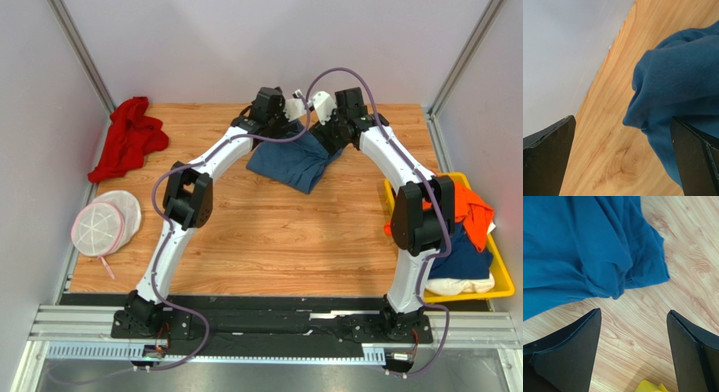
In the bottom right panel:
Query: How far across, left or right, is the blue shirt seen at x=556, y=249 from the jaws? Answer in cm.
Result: The sideways correction needed to align the end effector with the blue shirt seen at x=556, y=249 is 9.1cm left.
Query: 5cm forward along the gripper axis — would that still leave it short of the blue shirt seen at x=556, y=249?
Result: Yes
